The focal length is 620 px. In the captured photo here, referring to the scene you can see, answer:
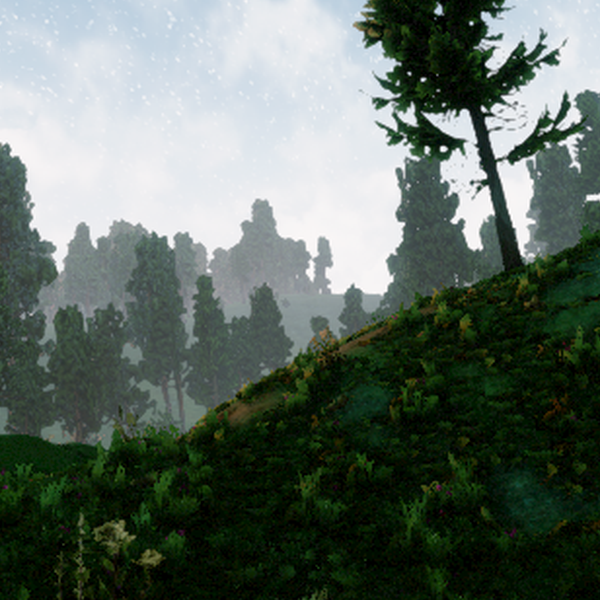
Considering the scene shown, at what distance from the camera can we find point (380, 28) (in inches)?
645

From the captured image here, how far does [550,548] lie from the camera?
477 centimetres

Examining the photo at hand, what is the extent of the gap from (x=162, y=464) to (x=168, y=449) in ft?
1.26

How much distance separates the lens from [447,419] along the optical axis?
8361mm

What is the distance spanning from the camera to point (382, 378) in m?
10.3

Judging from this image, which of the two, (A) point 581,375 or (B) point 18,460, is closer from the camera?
(A) point 581,375

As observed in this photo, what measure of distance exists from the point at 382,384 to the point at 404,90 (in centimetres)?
944

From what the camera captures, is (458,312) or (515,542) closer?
(515,542)

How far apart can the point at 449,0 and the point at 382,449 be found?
13567mm

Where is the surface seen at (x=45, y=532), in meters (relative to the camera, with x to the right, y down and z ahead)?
(-2.06, 1.91, 5.53)

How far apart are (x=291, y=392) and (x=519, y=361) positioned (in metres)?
4.13

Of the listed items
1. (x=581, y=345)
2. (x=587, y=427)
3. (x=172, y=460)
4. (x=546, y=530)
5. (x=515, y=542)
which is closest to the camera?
(x=515, y=542)

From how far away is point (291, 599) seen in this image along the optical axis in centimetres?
439

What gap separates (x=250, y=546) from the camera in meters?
5.36

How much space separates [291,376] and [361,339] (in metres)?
2.17

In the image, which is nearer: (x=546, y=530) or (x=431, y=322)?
(x=546, y=530)

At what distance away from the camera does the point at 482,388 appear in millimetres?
8957

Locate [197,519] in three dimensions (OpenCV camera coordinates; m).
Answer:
(-0.95, 2.12, 6.33)

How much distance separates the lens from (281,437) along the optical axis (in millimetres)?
9605

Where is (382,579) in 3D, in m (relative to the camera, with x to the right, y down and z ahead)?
(0.64, 2.04, 4.63)

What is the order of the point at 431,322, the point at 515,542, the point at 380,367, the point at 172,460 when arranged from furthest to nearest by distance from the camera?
the point at 431,322 > the point at 380,367 > the point at 172,460 > the point at 515,542

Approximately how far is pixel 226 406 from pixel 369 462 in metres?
6.19

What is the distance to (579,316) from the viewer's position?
9710 mm
